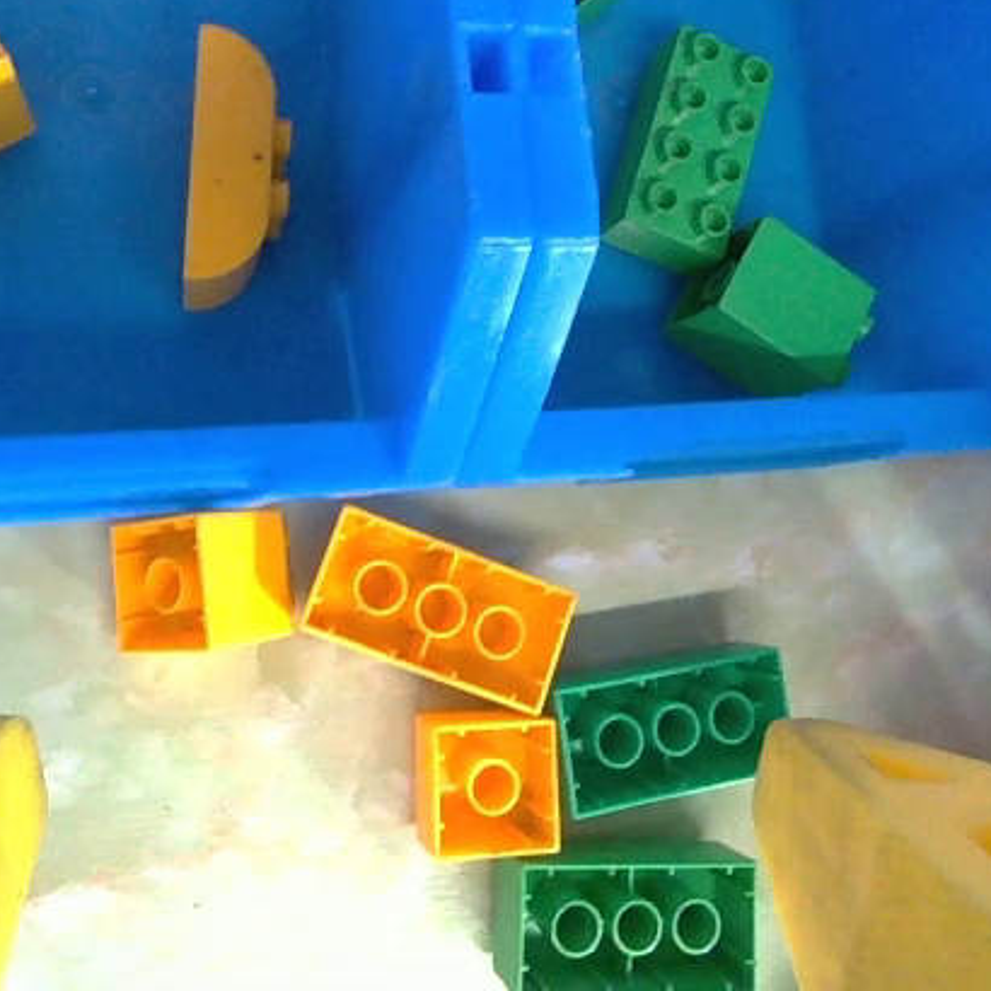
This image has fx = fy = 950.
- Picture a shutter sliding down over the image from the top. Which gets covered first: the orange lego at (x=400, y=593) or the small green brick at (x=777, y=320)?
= the small green brick
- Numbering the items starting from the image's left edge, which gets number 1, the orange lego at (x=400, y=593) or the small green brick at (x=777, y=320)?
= the orange lego
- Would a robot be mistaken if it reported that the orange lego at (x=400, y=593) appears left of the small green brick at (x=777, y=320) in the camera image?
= no
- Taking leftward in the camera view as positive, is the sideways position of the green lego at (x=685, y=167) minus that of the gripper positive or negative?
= negative
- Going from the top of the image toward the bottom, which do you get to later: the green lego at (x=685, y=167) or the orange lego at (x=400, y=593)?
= the orange lego
